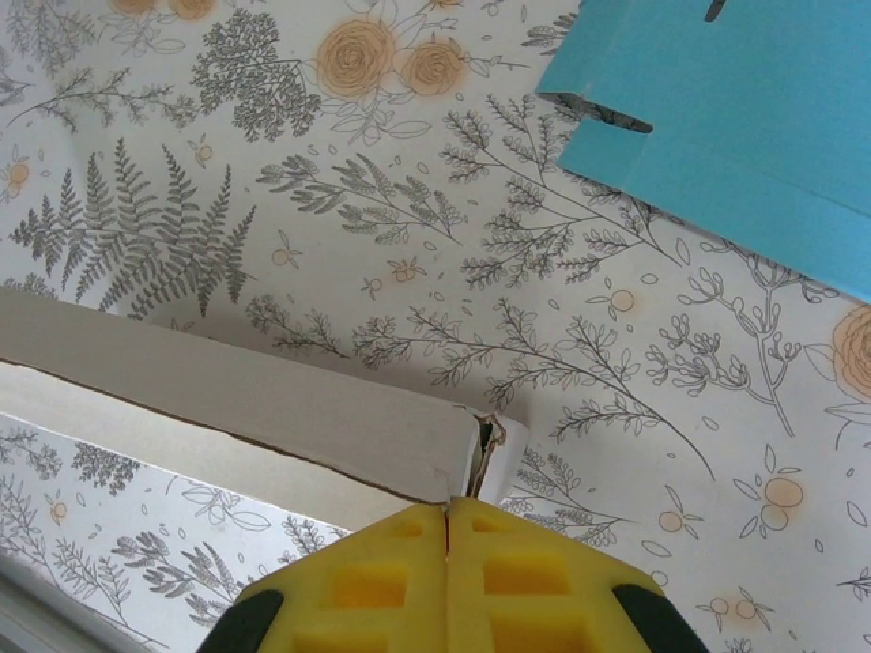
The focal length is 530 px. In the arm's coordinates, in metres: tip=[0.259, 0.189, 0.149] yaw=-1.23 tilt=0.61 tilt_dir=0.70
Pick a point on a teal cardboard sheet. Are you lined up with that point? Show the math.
Teal cardboard sheet: at (754, 95)
Spot straight below the gripper: (520, 451)
Gap right in the image ≈ 0.093 m
Gap up in the image ≈ 0.131 m
Image right, in the arm's axes = (cos(yaw), sin(yaw)) = (cos(-1.23), sin(-1.23)) = (0.334, -0.942)
Image up, in the arm's axes = (-sin(yaw), cos(yaw)) = (0.942, 0.334)
Move = gap right × image right + gap up × image up = 0.093 × (0.334, -0.942) + 0.131 × (0.942, 0.334) = (0.154, -0.044) m
Target = tip + move = (0.259, 0.189) + (0.154, -0.044) = (0.413, 0.145) m
Distance to move = √(0.154² + (-0.044)²) = 0.160 m
Lined up (within 0.02 m)? 0.160 ≥ 0.02, so no
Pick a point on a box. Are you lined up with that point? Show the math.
Box: at (340, 449)
Spot straight below the gripper: (520, 451)
Gap right in the image ≈ -0.030 m
Gap up in the image ≈ 0.012 m
Image right, in the arm's axes = (cos(yaw), sin(yaw)) = (cos(-1.23), sin(-1.23)) = (0.334, -0.942)
Image up, in the arm's axes = (-sin(yaw), cos(yaw)) = (0.942, 0.334)
Move = gap right × image right + gap up × image up = -0.030 × (0.334, -0.942) + 0.012 × (0.942, 0.334) = (0.001, 0.032) m
Target = tip + move = (0.259, 0.189) + (0.001, 0.032) = (0.260, 0.221) m
Distance to move = √(0.001² + 0.032²) = 0.032 m
Lined up (within 0.02 m)? 0.032 ≥ 0.02, so no
